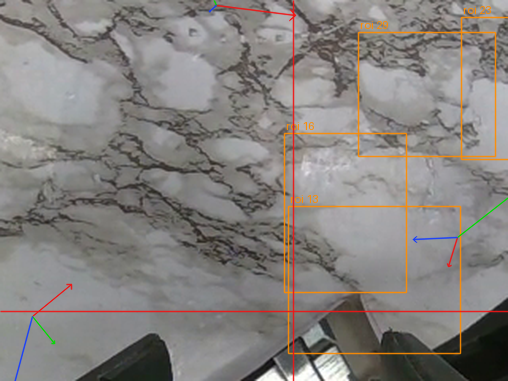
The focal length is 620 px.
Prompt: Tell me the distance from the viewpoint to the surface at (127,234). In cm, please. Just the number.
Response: 22.7

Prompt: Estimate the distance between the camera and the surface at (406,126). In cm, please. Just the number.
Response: 26.9

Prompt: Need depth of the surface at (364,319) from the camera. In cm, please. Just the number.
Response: 26.1

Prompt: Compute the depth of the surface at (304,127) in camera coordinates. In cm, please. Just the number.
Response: 25.2

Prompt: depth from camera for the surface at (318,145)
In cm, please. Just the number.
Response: 25.4

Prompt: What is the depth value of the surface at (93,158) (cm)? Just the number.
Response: 22.3

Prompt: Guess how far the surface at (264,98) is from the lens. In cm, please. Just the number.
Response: 24.6

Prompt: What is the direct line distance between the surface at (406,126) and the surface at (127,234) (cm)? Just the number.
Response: 12.6

